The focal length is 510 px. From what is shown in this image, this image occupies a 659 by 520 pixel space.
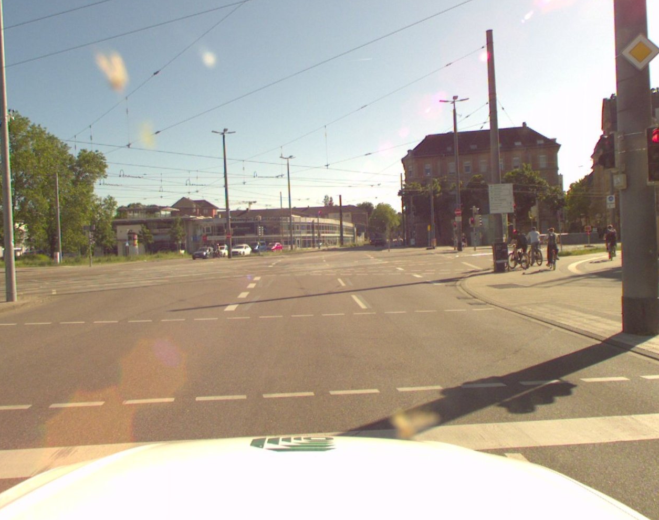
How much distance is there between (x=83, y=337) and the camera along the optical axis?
27.8 ft

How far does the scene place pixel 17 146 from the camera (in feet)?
201

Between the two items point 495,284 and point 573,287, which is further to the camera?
point 495,284

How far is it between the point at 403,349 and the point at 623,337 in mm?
3441

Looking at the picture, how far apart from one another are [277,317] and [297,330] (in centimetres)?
183

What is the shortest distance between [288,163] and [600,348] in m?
71.0

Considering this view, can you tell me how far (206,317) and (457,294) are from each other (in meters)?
7.52

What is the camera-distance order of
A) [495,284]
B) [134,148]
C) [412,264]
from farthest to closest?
1. [412,264]
2. [134,148]
3. [495,284]

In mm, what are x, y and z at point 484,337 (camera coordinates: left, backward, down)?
(-2409, -8379, 1205)

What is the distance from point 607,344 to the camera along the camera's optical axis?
310 inches

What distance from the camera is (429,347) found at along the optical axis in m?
7.64

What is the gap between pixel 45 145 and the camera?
2578 inches

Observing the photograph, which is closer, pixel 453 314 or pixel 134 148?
pixel 453 314

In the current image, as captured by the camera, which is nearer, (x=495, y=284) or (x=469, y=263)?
(x=495, y=284)

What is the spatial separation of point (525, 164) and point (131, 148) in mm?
71031

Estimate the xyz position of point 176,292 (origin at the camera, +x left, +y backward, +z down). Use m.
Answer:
(5.12, -16.50, 1.07)

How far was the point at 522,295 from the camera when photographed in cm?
1405

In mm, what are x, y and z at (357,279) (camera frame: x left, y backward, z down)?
(-1043, -20600, 744)

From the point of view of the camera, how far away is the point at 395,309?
12.0 m

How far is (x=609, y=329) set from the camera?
8.82 metres

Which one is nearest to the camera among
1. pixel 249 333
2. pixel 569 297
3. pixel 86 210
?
pixel 249 333

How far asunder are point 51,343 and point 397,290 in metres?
10.7

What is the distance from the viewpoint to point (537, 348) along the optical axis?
24.8 feet
